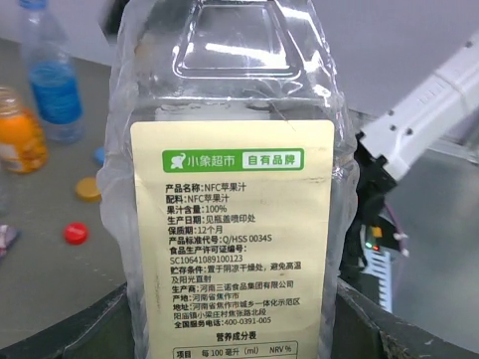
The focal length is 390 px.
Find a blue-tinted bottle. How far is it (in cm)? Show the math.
Position in the image: (46, 57)
Opposite edges: (28, 74), (71, 63)
Size in the image = √((71 − 28)² + (74 − 63)²) = 44 px
Physical size ≈ 5.9 cm
Depth = focal length × physical size / size in the image = 390 × 5.9 / 44 = 52.3 cm
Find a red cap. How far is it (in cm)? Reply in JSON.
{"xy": [77, 233], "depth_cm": 50.7}
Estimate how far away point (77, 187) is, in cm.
55.5
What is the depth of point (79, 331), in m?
0.092
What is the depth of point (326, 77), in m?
0.101
